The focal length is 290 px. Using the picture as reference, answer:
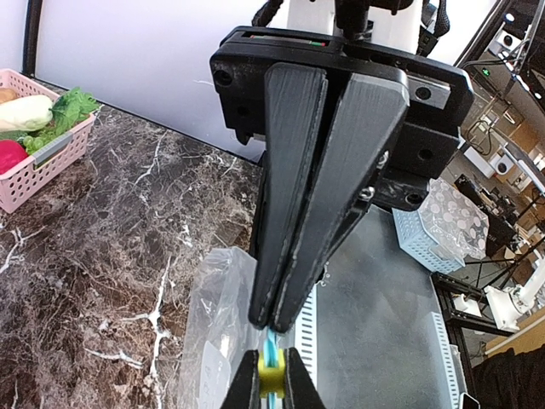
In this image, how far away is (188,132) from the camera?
0.705 meters

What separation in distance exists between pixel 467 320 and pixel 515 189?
4.696 metres

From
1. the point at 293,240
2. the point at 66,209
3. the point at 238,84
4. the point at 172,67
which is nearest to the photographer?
the point at 293,240

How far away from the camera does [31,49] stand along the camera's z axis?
0.532 m

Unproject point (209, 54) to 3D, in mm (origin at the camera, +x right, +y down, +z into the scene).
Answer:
(-124, -333, 577)

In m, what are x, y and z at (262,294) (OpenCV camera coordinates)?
(-0.001, 0.023, 0.073)

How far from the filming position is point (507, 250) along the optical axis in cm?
296.3

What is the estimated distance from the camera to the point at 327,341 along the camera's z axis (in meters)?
0.417

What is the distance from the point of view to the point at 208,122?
0.687 m

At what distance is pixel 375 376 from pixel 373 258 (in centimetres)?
27.4

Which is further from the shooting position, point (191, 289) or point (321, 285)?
point (321, 285)

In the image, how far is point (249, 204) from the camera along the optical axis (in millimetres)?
567

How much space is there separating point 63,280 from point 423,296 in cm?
71.0

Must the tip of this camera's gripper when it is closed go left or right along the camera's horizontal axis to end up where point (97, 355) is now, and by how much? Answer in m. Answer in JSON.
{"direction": "left", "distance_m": 0.196}

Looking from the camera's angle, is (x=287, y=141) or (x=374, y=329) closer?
(x=287, y=141)

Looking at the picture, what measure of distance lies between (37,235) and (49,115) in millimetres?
197

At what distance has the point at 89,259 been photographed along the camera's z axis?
1.129ft

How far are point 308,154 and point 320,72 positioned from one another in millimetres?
28

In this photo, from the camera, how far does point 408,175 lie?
11.7cm

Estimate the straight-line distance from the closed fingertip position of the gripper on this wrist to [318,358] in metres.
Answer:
0.353

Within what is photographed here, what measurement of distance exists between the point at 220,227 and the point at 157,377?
0.268 meters

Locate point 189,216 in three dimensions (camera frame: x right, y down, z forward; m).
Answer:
(-0.127, 0.017, 0.479)

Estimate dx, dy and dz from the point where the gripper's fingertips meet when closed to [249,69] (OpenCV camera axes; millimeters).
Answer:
(-8, -102, 3)

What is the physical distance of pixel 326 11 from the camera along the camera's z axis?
9.7 centimetres

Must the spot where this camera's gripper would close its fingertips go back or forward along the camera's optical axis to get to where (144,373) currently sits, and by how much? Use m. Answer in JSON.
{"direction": "forward", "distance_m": 0.188}

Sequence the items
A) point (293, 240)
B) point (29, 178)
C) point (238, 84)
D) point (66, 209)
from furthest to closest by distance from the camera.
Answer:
point (66, 209), point (29, 178), point (238, 84), point (293, 240)

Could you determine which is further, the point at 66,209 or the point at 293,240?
the point at 66,209
